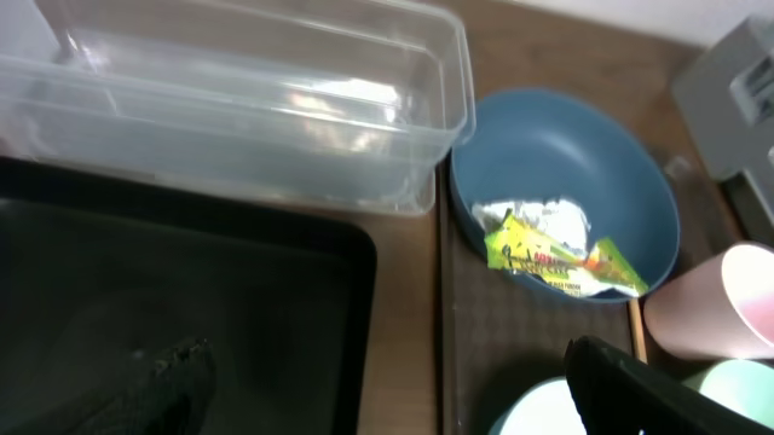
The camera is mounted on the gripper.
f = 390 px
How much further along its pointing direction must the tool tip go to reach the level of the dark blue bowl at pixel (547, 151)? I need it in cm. 30.2 cm
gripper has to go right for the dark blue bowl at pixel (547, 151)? yes
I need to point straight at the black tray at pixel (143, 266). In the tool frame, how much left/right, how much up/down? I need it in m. left: 0.165 m / down: 0.072 m
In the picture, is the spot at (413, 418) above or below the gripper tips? below
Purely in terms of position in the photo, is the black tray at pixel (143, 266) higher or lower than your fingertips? higher
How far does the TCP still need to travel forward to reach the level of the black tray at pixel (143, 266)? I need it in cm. 14.9 cm
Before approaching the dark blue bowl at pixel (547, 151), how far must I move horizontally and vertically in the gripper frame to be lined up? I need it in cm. right: 15.3 cm / down: 3.8 cm
